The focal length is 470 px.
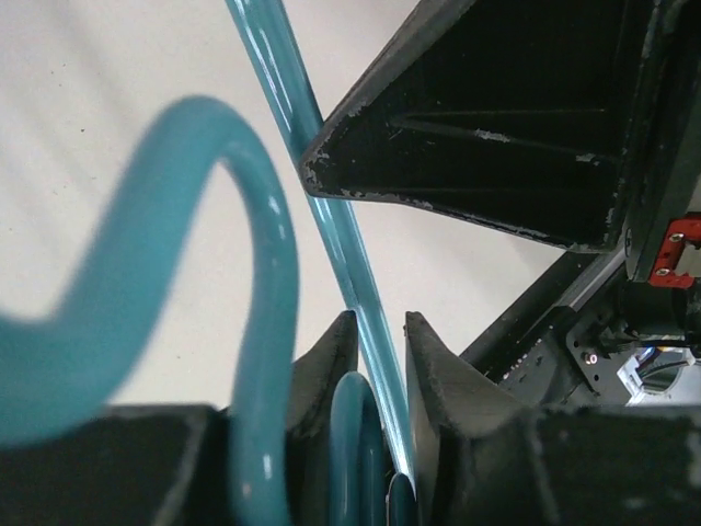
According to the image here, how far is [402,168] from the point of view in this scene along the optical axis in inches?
4.62

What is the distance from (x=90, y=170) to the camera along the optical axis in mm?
306

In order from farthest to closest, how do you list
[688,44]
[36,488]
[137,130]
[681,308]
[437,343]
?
1. [681,308]
2. [137,130]
3. [437,343]
4. [688,44]
5. [36,488]

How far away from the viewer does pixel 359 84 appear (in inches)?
4.28

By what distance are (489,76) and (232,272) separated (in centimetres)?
26.5

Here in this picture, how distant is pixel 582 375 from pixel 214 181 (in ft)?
1.18

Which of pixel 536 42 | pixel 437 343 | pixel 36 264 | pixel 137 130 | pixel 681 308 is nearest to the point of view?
pixel 536 42

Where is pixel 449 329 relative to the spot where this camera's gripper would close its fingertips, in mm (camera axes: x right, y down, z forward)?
(73, 37, 238)

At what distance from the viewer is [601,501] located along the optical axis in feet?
0.10

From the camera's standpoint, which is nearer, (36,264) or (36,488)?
(36,488)

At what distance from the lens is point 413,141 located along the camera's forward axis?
11.0cm

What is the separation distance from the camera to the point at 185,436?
34 mm

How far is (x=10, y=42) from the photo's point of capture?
0.30 metres

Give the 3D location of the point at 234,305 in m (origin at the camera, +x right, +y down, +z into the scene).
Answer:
(-0.078, 0.029, 0.329)

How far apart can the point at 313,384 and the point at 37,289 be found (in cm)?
26.8

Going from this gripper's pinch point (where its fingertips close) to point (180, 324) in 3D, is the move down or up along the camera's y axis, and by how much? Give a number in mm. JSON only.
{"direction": "down", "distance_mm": 22}

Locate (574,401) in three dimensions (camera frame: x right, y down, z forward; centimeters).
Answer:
(20.8, 12.8, 41.9)

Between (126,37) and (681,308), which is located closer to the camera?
(126,37)

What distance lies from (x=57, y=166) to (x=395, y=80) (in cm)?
27.6

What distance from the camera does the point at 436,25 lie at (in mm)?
86

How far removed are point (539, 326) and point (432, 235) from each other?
138 millimetres

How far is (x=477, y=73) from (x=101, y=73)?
0.984ft

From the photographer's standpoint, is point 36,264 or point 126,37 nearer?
point 36,264

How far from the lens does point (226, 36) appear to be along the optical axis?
344mm

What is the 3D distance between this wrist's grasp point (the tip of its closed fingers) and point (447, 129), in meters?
0.07

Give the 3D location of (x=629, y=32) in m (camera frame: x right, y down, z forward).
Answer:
(0.046, -0.038, 0.073)

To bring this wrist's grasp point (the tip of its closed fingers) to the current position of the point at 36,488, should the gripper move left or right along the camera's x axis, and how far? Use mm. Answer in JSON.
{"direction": "left", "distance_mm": 31}
